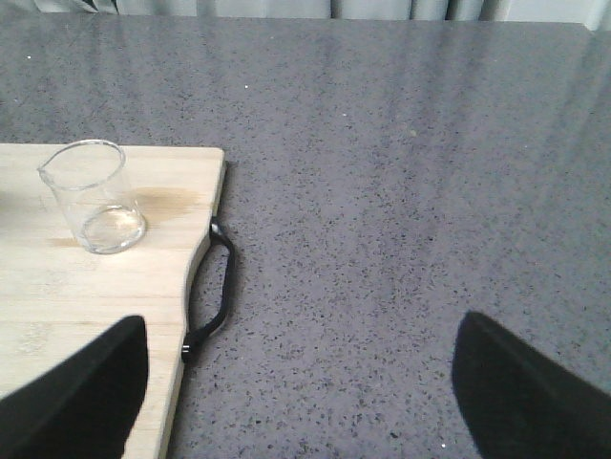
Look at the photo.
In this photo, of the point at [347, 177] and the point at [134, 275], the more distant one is the point at [347, 177].
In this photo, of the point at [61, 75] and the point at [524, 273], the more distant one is the point at [61, 75].
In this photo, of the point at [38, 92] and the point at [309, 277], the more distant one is the point at [38, 92].
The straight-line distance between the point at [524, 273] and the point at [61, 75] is 51 cm.
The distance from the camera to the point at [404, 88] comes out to 52 cm.
